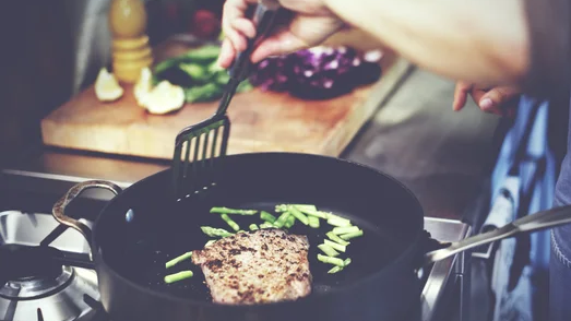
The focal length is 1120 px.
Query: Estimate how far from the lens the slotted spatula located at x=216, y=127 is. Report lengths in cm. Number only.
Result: 107.6
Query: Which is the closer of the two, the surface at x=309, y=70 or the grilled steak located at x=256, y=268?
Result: grilled steak located at x=256, y=268
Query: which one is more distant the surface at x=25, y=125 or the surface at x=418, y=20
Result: surface at x=25, y=125
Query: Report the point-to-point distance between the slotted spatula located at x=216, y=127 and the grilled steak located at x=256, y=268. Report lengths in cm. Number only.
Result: 15.0
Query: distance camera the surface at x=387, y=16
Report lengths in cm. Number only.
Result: 85.6
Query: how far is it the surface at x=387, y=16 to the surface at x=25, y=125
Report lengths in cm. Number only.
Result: 62.8
